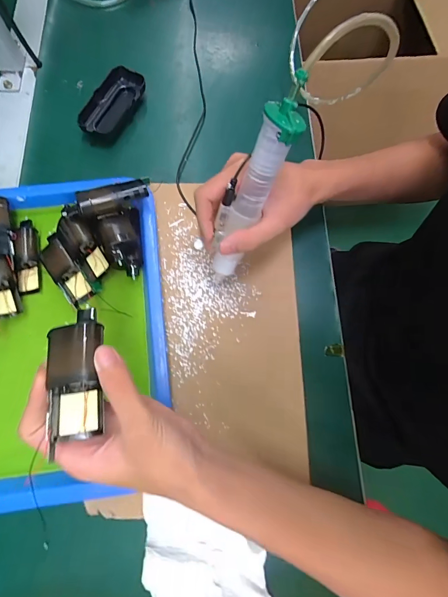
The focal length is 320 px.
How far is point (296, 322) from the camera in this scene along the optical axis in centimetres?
37.3

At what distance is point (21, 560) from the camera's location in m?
0.327

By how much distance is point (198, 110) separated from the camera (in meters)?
0.426

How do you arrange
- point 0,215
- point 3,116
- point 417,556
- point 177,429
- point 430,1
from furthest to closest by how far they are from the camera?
1. point 430,1
2. point 3,116
3. point 0,215
4. point 417,556
5. point 177,429

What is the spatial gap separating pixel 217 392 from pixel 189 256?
15.9 cm

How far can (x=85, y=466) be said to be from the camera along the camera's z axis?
22.1 centimetres

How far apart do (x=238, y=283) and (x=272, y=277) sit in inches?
1.64

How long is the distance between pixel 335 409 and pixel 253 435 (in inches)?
3.58

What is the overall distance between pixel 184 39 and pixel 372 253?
0.446 metres

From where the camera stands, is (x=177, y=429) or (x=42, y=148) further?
(x=42, y=148)

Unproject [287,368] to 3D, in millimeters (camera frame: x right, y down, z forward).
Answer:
(68, 74, 363)

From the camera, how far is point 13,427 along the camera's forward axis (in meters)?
0.313

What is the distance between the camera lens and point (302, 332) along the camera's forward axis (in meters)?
0.379

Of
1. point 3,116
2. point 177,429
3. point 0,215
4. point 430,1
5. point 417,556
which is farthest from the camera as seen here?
point 430,1

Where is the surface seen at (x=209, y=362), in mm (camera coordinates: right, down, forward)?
(-18, 69, 357)

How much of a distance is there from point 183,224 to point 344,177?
0.189m

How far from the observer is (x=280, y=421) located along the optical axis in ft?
1.154

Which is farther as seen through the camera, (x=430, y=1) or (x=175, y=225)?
(x=430, y=1)

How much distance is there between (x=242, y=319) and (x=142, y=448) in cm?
18.4

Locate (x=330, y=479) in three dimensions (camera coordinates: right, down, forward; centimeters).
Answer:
(10.3, 17.5, 33.6)

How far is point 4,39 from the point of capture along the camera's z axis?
1.243 ft

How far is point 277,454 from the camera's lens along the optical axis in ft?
1.125

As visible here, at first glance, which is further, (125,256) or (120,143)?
(120,143)
